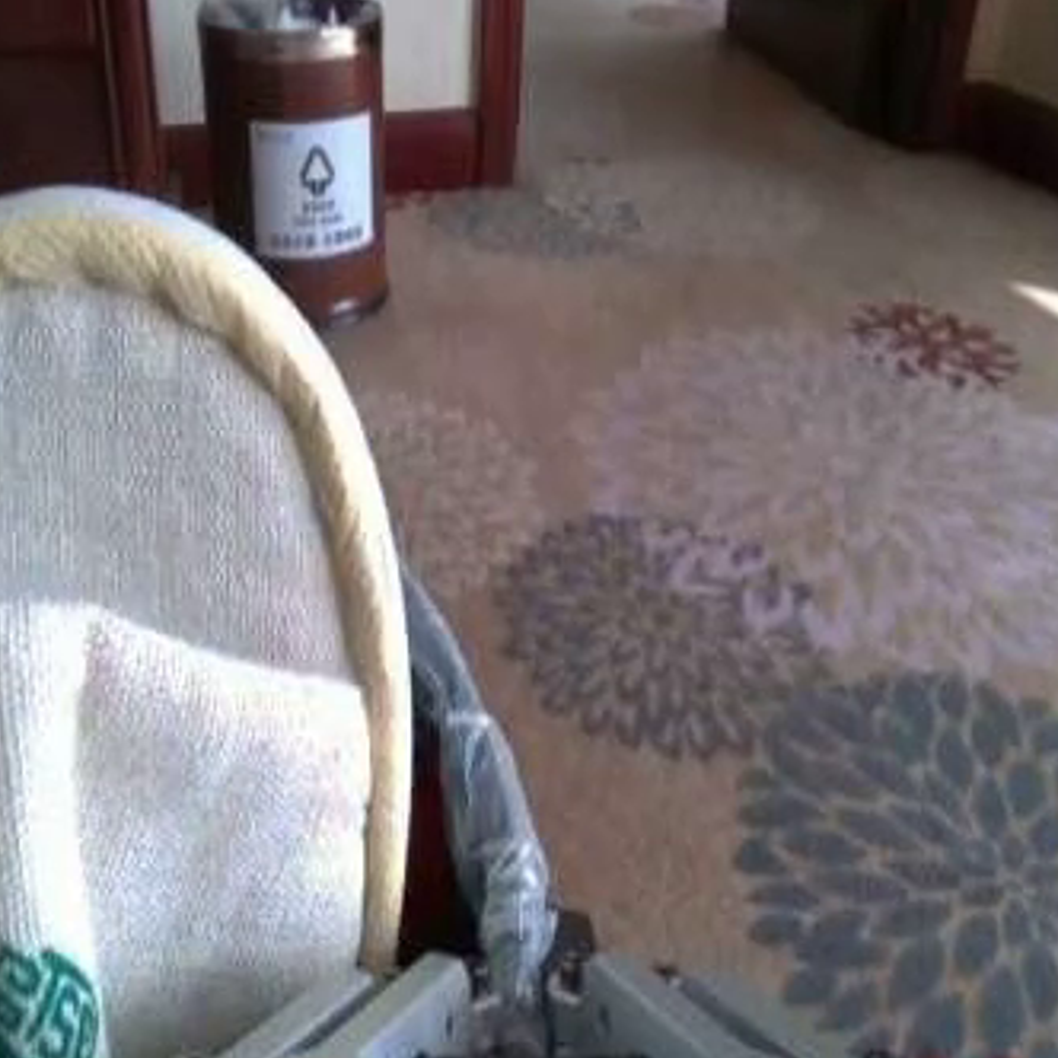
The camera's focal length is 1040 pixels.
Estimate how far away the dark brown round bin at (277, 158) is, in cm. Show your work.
True size ≈ 19.4 cm
Endpoints: (211, 160), (380, 155)
Size in the image = √((380 - 211)² + (160 - 155)²) = 169 px
Distance from the camera = focal length · true size / size in the image = 1040 · 19.4 / 169 = 119.4 cm
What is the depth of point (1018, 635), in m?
0.867
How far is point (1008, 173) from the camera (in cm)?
176.5
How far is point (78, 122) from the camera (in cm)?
102.6
